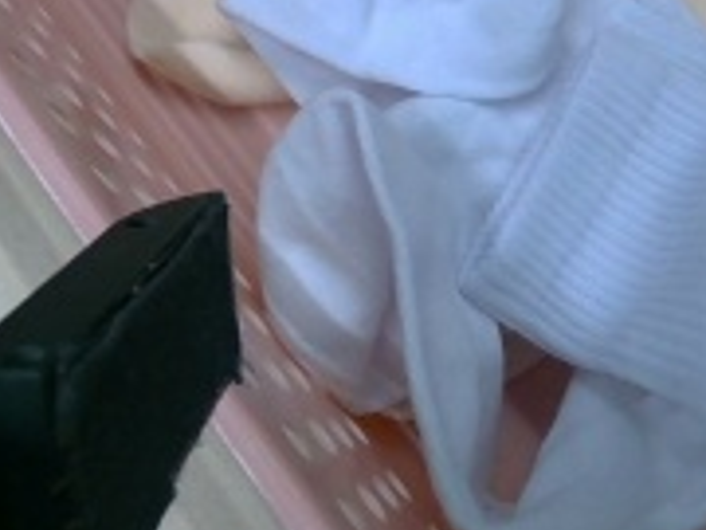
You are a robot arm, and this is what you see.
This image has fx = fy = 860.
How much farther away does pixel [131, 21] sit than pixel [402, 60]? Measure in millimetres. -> Approximately 44 mm.
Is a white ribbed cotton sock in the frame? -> Yes.
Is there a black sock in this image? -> No.
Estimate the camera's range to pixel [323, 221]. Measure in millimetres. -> Approximately 180 mm.
